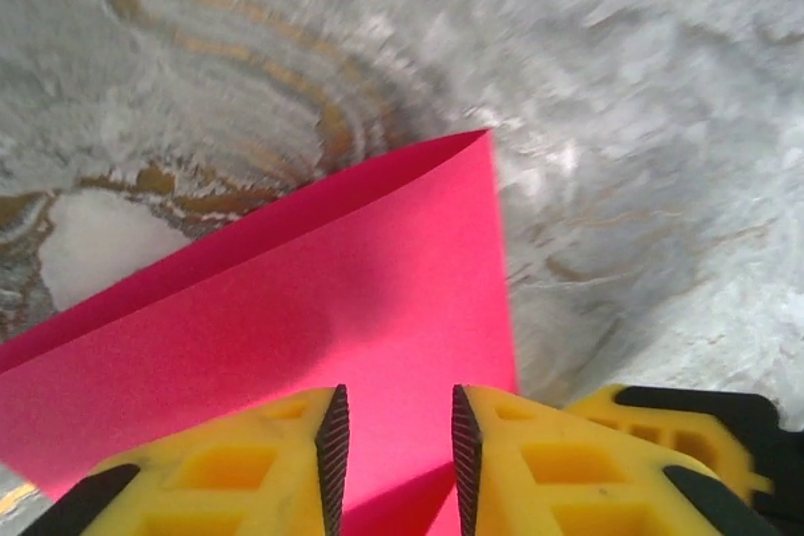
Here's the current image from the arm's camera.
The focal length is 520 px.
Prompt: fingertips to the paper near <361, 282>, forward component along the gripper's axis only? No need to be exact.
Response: About 2 cm.

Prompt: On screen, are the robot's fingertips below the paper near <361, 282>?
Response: Yes.

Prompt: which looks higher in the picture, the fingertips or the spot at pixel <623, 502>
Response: The fingertips.

